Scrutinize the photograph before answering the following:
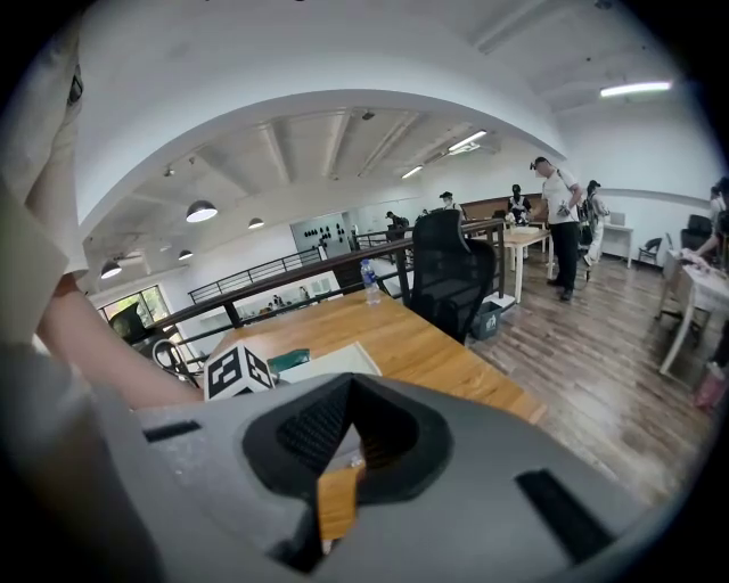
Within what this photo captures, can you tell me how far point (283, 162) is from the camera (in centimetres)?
358.2

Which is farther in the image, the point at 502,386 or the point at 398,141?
the point at 398,141

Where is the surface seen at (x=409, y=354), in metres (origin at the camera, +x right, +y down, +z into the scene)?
(0.151, 0.190, 0.480)

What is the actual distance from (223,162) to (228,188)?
1.17 metres

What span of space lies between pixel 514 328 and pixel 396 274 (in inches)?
51.49

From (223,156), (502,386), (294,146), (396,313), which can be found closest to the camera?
(502,386)

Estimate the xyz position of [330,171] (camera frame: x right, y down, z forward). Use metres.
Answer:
(-0.831, -3.603, 4.572)

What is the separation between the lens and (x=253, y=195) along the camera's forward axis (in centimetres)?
443.9

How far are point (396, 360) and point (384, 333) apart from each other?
0.494 ft

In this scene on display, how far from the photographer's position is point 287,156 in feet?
11.36

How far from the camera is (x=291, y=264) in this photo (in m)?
5.54

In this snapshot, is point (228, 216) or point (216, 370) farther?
point (228, 216)

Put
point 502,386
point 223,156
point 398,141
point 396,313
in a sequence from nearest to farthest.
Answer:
point 502,386
point 396,313
point 223,156
point 398,141

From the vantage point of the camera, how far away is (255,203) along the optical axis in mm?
4527

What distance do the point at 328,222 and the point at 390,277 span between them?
483.1 centimetres

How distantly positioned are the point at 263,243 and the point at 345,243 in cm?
271.3

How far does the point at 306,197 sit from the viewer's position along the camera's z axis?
4.93 metres

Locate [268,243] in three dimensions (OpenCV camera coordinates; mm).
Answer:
(-2873, -1512, 5035)

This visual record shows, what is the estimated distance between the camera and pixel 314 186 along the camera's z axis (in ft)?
16.03

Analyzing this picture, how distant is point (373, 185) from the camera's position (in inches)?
211.77

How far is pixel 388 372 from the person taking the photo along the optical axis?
0.43 meters

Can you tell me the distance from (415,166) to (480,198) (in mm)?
2323
